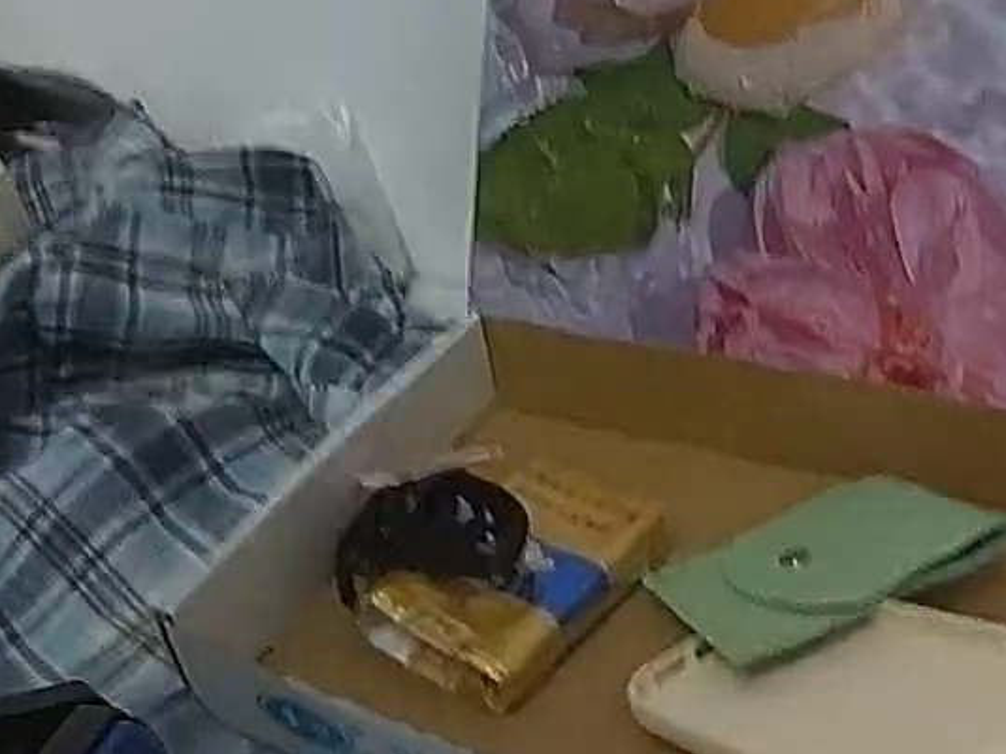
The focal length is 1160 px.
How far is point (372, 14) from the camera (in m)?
0.535
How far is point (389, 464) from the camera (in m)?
0.383
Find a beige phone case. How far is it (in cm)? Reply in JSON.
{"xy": [882, 728], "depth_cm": 27.2}
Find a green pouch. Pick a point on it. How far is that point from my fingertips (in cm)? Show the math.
Where the fingertips would meet: pixel (653, 704), depth ≈ 12.9 cm
Green pouch: pixel (818, 568), depth ≈ 32.9 cm
Forward = object depth − fingertip depth = 32.9 − 12.9 = 20.0 cm
Right of the fingertips ≈ 4.9 cm
Down from the fingertips ≈ 1.6 cm
Straight-line distance = √(forward² + right² + down²) = √(20.0² + 4.9² + 1.6²) = 20.7 cm
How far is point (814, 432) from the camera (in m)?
0.393
